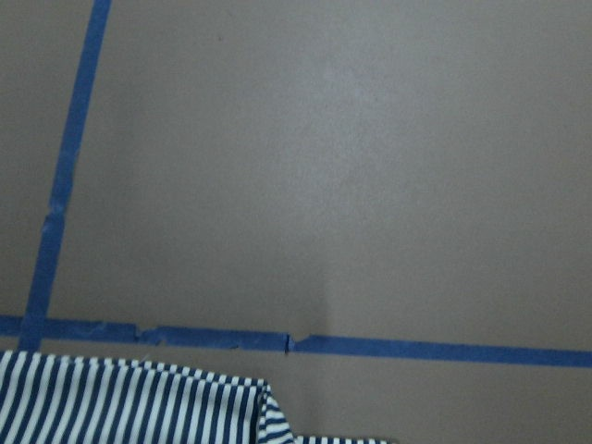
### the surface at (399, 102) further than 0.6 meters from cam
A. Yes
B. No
B

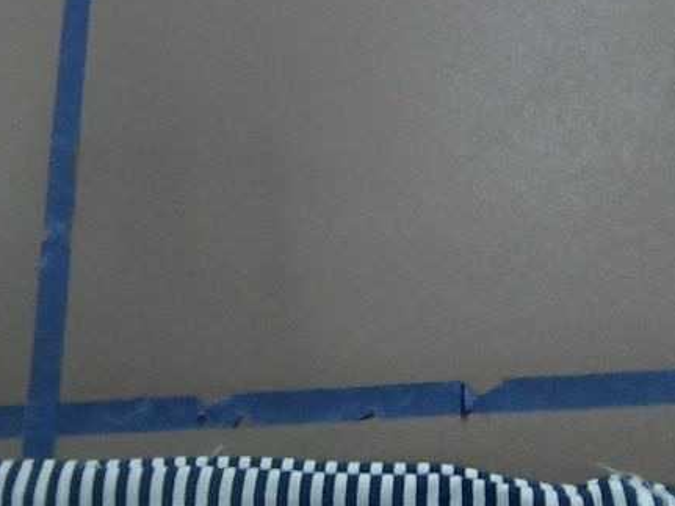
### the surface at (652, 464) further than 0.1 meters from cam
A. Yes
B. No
A

